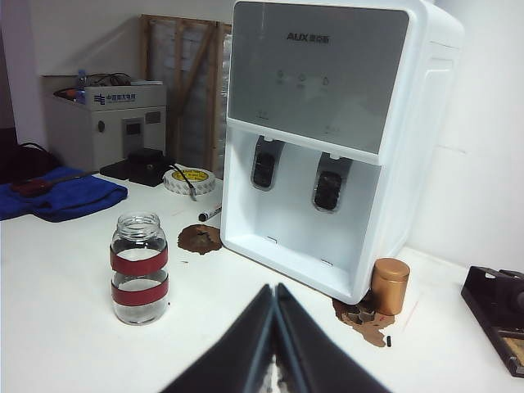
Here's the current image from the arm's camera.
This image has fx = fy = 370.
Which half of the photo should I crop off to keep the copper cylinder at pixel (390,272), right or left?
left
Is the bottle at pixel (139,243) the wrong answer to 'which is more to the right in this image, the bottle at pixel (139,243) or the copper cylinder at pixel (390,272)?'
yes
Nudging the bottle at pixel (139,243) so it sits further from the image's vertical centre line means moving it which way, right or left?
left
